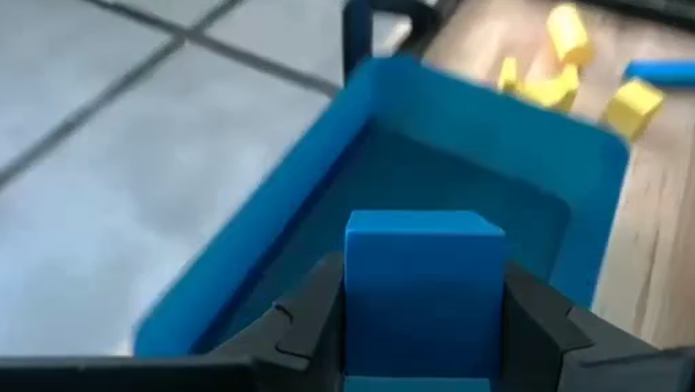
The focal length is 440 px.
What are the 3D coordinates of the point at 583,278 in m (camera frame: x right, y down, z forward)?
(0.131, 0.046, 0.235)

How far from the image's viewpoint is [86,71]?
1.758m

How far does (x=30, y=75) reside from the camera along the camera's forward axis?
175.0 centimetres

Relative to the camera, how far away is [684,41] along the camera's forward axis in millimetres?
425

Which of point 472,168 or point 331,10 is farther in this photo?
point 331,10

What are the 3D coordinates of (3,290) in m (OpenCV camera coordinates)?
(-0.909, 0.251, 1.203)

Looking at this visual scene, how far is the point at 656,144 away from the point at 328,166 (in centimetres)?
27.2

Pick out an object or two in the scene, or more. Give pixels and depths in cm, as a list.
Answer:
- solid blue block [426, 297]: 8.3 cm

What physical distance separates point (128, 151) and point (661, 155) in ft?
4.962

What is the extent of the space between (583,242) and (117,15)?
7.323 feet

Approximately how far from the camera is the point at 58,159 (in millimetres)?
1479

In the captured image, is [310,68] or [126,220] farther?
[310,68]

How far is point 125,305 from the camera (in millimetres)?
1160

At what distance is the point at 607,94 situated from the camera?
1.263ft

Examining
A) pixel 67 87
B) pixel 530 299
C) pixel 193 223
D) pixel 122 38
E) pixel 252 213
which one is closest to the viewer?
pixel 530 299

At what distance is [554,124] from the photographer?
282 millimetres

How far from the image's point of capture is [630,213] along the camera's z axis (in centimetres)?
31.0

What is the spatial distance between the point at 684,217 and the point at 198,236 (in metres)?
1.181
